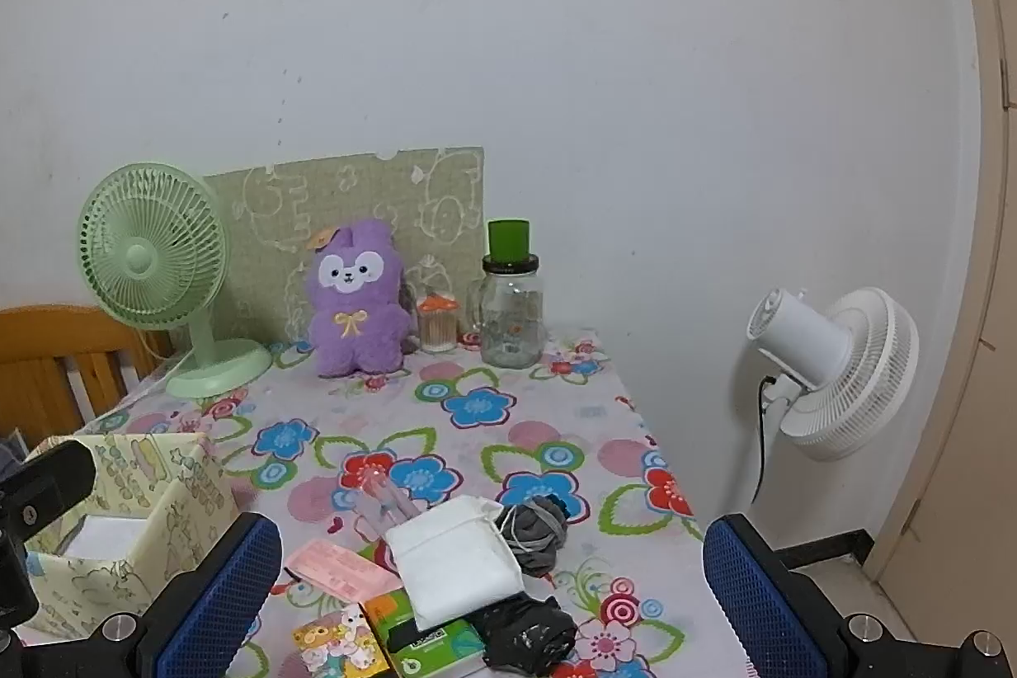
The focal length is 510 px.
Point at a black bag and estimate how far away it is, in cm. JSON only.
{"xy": [529, 633], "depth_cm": 26.1}
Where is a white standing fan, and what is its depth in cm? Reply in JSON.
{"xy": [835, 376], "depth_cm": 62.6}
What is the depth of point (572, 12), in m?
0.59
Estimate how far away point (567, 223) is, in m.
0.73
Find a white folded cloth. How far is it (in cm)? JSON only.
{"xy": [450, 563], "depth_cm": 30.3}
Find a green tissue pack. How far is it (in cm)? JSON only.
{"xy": [433, 648], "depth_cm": 26.7}
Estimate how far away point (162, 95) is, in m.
0.59
